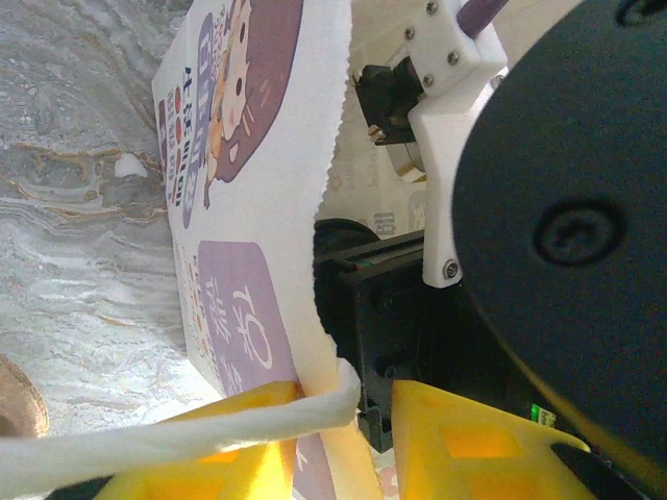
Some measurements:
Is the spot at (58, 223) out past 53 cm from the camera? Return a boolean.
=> false
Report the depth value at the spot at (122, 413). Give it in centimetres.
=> 29.3
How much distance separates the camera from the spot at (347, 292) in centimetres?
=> 11.5
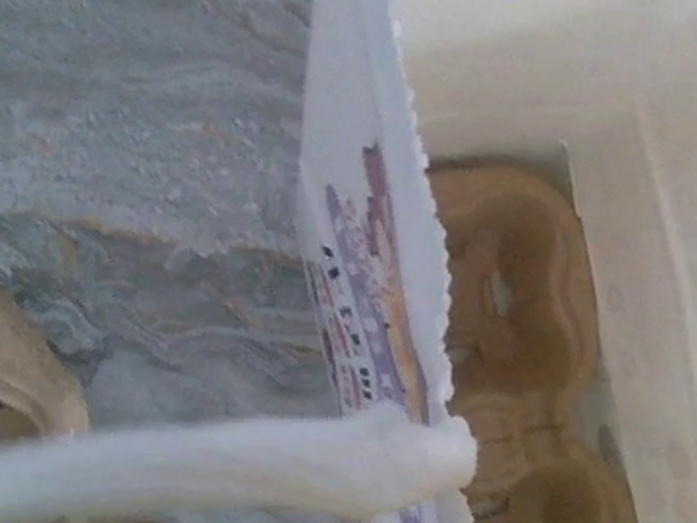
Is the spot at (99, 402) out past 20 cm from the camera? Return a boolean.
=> true
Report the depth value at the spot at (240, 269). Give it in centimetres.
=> 33.4
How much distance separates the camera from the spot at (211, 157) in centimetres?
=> 33.8
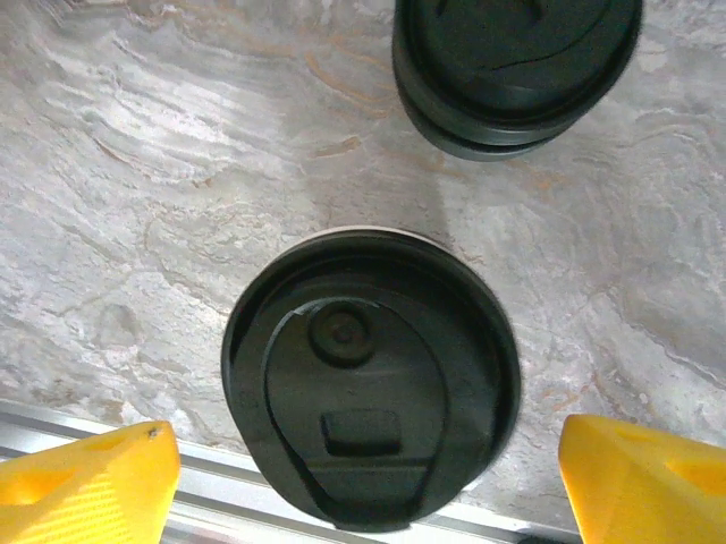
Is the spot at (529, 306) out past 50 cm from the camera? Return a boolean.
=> false
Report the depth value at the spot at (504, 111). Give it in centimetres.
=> 15.7
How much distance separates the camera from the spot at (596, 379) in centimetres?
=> 23.1
